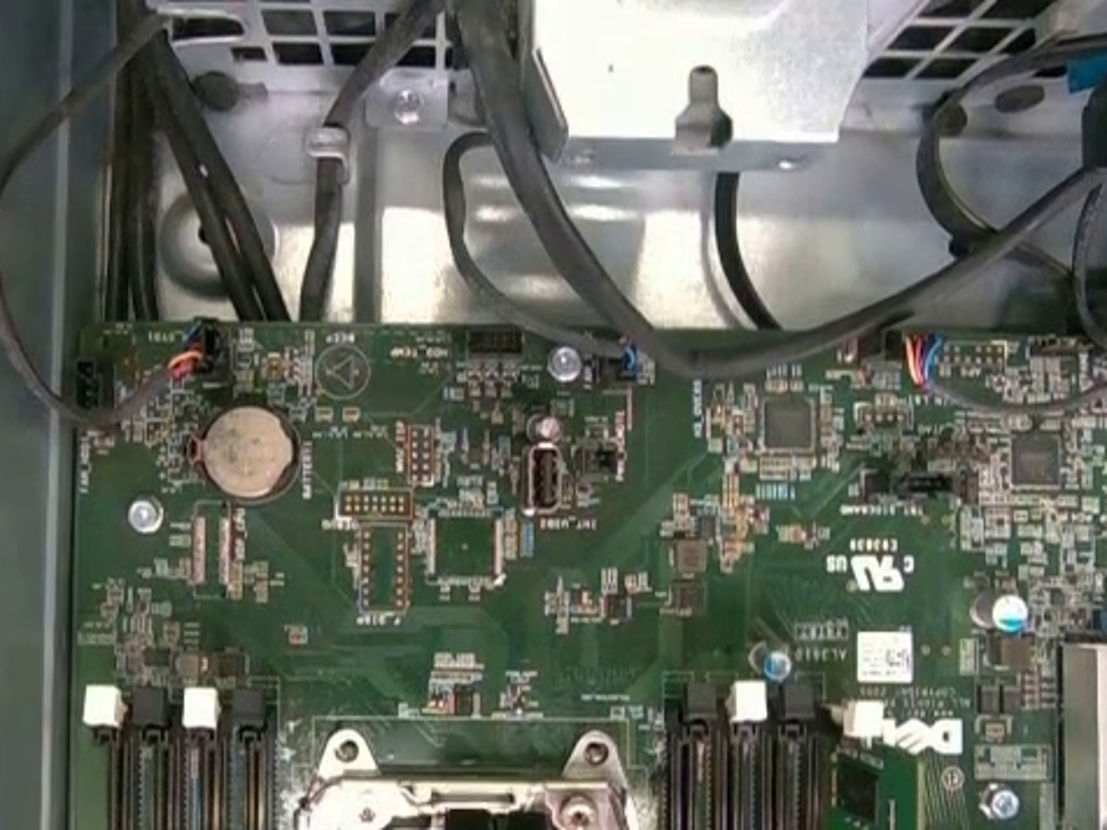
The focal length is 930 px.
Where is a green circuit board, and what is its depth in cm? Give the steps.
Position in the image: (492, 563)
Endpoints: (74, 659), (1055, 673)
Size in the image = √((1055 − 74)² + (673 − 659)²) = 981 px
Physical size ≈ 22.4 cm
Distance = focal length × physical size ÷ size in the image = 930 × 22.4 ÷ 981 = 21.2 cm
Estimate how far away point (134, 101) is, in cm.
22.3
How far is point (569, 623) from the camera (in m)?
0.209
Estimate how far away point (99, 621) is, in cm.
20.8
